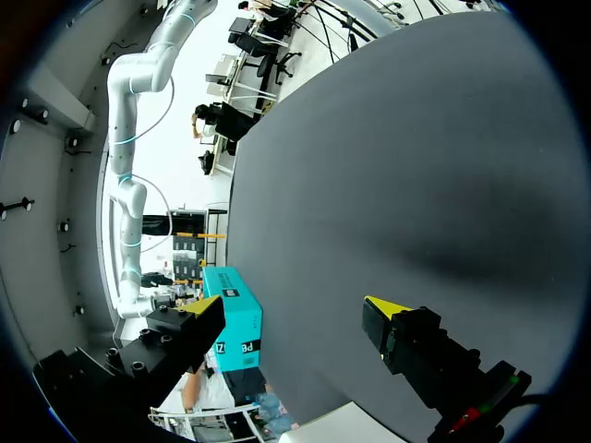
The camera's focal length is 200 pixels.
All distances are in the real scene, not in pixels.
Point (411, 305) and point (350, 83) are 1.3 ft apart.
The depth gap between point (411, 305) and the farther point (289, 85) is 6.7 ft.
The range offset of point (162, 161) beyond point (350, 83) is 7.3 ft.
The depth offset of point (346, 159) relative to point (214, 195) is -9.0 ft.
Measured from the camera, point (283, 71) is 8.1 ft away.
